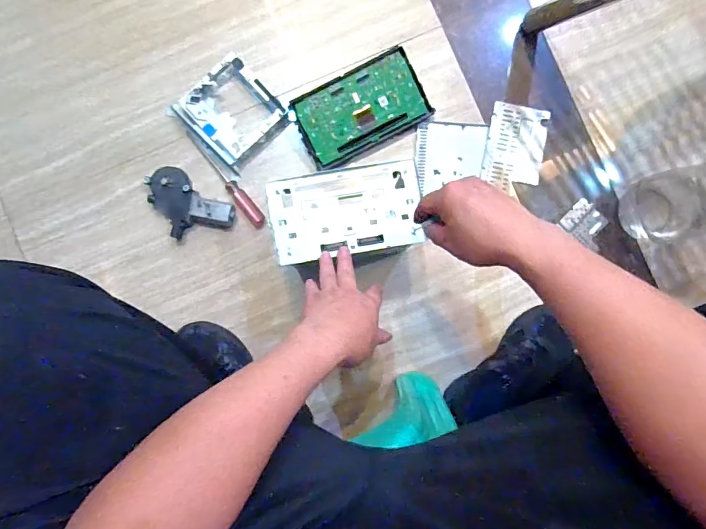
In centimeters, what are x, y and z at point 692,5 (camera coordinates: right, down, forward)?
(57.0, -43.6, 73.9)

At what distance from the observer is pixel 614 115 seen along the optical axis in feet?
2.437

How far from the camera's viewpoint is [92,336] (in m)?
0.342

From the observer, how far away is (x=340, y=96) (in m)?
0.704

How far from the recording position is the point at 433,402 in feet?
2.119

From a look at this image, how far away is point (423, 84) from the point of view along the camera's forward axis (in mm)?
754

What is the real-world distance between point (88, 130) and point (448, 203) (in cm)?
68.0

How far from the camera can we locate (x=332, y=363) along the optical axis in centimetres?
40.4

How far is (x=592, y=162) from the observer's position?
0.731m

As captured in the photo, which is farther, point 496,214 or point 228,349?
point 228,349

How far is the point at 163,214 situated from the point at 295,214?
0.299m

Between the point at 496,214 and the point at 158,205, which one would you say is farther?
the point at 158,205

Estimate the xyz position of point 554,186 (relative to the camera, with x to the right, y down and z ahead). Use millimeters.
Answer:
(336, -129, 727)

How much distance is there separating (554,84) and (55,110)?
0.860m

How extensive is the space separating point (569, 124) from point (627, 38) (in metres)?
0.175

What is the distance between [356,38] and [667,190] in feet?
1.856

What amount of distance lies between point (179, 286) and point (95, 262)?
15.1cm

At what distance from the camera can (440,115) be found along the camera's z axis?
0.738 metres

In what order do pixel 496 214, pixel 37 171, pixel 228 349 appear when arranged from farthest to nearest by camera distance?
pixel 37 171 → pixel 228 349 → pixel 496 214

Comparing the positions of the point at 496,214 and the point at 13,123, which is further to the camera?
the point at 13,123

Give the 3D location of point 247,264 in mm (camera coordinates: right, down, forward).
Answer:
(-179, 0, 734)

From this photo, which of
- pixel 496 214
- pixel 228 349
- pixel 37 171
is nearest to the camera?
pixel 496 214

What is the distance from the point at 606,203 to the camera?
28.51 inches
